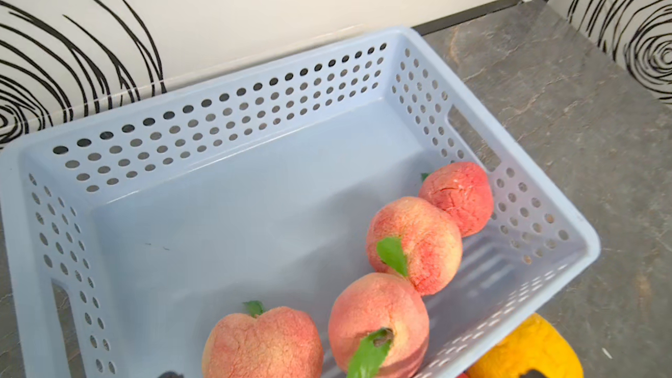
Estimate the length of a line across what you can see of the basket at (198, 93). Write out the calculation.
True size ≈ 35.1 cm
Opposite edges: (23, 359), (565, 196)
Size in pixels = √((565 − 23)² + (359 − 196)²) = 566 px
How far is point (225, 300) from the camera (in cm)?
27.6
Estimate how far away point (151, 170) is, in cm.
30.1
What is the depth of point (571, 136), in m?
0.425
